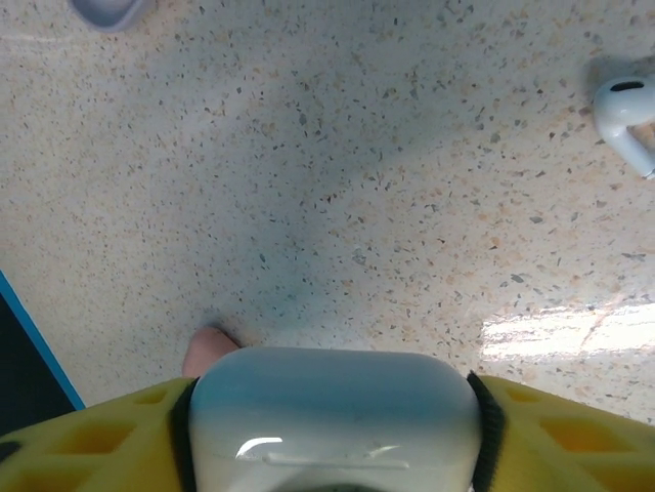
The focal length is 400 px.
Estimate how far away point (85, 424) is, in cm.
7.0
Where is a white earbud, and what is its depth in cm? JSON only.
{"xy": [624, 101], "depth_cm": 11.6}
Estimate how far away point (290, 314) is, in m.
0.242
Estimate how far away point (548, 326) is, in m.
0.167
